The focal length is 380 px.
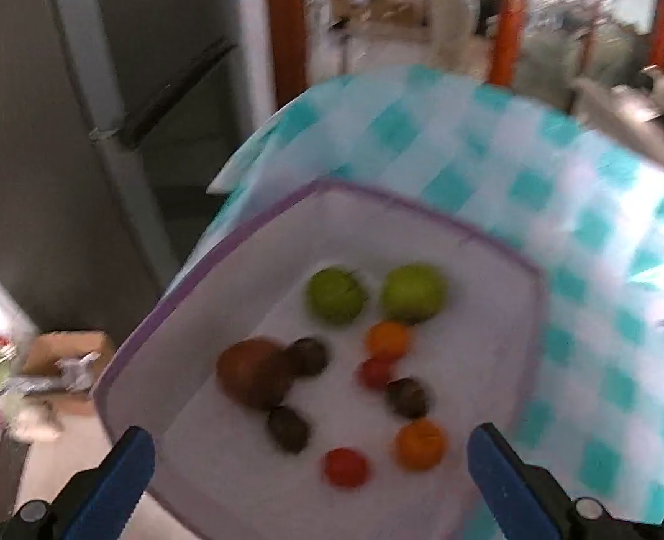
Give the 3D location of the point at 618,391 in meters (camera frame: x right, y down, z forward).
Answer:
(0.346, 0.129, 0.345)

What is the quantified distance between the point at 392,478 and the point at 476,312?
0.19 metres

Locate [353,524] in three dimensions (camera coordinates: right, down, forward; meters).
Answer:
(0.020, 0.202, 0.258)

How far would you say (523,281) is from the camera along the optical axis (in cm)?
32.1

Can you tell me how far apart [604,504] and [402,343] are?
0.920 feet

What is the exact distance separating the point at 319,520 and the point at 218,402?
0.471ft

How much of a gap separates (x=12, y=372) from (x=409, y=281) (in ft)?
3.76

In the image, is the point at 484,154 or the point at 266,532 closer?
the point at 266,532

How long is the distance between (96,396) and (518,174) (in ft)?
1.89

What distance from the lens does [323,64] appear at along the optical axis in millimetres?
3131

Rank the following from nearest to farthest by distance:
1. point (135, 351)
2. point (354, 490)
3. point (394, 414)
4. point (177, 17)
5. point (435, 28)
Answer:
point (135, 351), point (354, 490), point (394, 414), point (177, 17), point (435, 28)

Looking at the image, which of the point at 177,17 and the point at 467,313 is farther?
the point at 177,17

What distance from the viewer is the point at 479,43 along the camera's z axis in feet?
7.04

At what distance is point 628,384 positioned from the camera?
352 millimetres

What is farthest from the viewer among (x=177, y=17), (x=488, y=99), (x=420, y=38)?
(x=420, y=38)

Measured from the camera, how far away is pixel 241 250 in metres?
0.33

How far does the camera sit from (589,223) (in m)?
0.48

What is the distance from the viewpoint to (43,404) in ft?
2.87

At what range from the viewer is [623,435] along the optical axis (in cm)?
30.8

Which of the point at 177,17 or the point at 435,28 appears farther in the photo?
the point at 435,28

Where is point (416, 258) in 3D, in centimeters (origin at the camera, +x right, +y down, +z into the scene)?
(8.7, -1.3, 39.1)

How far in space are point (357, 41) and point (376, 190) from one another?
4.38m

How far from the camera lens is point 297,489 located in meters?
0.28
